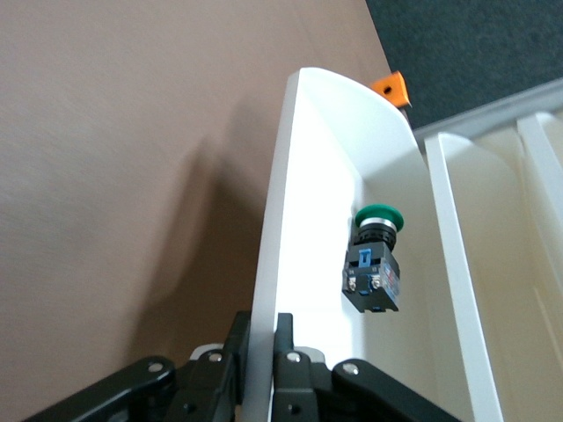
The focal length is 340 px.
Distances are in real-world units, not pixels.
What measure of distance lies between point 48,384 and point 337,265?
0.556 feet

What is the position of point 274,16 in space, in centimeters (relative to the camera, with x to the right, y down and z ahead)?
(-1.4, -26.7, 45.5)

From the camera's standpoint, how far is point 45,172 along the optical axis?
16.7 centimetres

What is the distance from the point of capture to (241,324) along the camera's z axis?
5.79 inches

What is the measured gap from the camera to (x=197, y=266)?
0.24m

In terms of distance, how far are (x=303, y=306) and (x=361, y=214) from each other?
10.3 centimetres

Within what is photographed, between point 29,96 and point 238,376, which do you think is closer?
point 238,376

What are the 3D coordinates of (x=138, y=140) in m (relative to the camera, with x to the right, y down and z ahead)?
(-0.094, -0.048, 0.219)

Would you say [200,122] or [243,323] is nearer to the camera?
[243,323]

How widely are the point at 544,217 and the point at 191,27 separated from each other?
0.34 meters

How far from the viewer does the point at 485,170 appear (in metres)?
0.31

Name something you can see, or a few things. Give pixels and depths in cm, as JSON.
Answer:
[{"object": "green button", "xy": [377, 258], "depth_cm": 23.4}]

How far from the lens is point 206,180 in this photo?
26.4cm

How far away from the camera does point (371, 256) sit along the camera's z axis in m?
0.24

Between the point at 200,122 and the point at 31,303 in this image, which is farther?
the point at 200,122

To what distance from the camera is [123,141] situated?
0.21 m

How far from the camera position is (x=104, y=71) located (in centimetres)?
20.9

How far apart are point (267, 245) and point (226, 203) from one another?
0.416 ft
